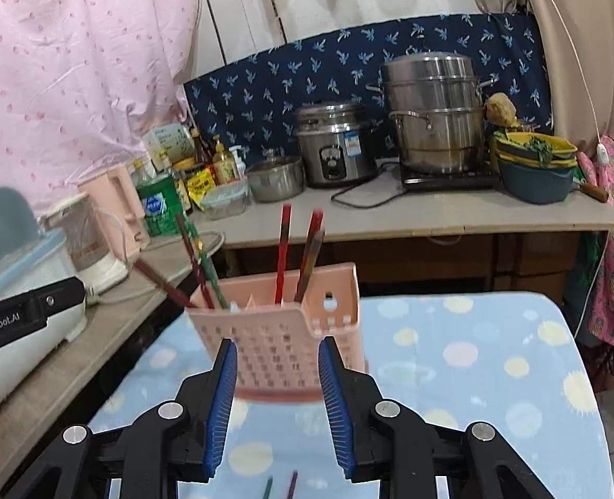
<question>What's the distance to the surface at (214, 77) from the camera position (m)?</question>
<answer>Around 1.167 m.</answer>
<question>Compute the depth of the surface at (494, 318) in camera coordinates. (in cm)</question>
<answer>Around 41.2 cm.</answer>
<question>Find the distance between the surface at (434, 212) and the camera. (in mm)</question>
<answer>Around 710 mm.</answer>
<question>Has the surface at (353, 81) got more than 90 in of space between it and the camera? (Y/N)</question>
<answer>N.</answer>
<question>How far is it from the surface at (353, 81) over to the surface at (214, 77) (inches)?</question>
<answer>Around 22.3 in.</answer>
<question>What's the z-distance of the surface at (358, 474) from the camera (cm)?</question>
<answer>Around 6.2 cm.</answer>
